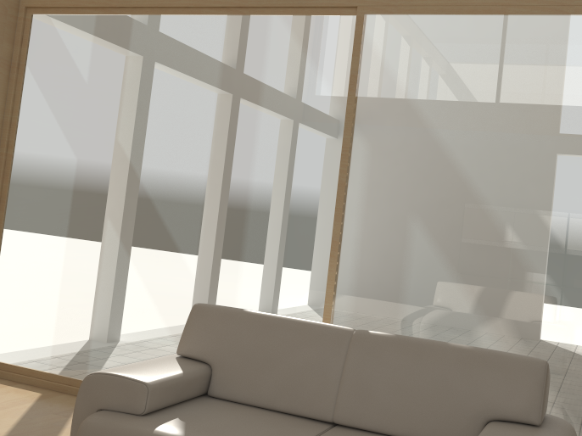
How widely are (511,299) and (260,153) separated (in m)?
1.76

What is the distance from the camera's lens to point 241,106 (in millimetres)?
4792

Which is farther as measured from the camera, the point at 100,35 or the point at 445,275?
the point at 100,35

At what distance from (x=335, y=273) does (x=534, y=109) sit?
1468 mm

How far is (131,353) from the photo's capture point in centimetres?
503

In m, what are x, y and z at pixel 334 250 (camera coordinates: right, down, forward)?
(0.26, 0.19, 4.47)

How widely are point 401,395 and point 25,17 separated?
13.0 feet

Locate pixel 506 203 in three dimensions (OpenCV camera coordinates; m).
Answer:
(1.18, -0.08, 4.08)

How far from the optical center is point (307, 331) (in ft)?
11.9

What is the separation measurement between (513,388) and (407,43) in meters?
2.11

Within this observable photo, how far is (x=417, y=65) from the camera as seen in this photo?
170 inches

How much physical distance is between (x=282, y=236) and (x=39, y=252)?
1.86 meters

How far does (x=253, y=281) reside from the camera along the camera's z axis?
4697 millimetres

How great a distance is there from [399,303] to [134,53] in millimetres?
2476

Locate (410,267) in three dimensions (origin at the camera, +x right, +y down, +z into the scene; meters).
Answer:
(0.68, 0.28, 4.28)

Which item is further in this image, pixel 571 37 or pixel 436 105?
pixel 436 105

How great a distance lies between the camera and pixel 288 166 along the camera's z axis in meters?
4.64

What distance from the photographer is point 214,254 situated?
481cm

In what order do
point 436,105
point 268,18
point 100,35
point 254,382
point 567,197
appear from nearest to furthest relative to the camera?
point 254,382 → point 567,197 → point 436,105 → point 268,18 → point 100,35

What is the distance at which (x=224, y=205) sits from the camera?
4.80 metres

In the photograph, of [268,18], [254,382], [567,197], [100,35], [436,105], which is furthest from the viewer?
[100,35]

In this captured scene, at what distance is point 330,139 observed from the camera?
4.53 meters

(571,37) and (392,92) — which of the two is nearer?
(571,37)
